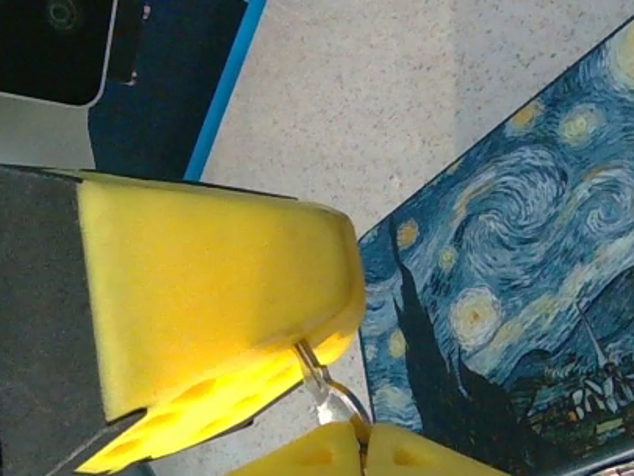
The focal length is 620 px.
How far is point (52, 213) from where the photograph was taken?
0.096 m

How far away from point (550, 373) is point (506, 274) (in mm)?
39

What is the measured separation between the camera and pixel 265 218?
9.1cm

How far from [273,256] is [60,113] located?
0.093 metres

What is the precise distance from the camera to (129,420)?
0.089 meters

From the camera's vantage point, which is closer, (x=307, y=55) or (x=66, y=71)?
(x=66, y=71)

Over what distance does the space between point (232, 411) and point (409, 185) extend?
0.293m

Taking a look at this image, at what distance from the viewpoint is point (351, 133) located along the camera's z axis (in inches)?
18.32

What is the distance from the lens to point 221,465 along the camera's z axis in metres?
0.474

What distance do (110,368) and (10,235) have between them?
0.112ft

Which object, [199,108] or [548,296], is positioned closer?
[548,296]

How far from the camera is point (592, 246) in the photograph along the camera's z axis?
0.619 ft

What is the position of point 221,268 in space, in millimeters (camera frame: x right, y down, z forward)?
(-14, 4, 89)

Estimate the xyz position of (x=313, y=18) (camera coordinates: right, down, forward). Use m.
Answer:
(-0.003, -0.209, 0.581)

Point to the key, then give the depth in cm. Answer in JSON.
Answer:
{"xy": [326, 390], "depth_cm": 9.7}

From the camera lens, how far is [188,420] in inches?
4.19

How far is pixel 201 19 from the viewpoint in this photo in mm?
746

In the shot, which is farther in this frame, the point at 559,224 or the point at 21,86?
the point at 559,224
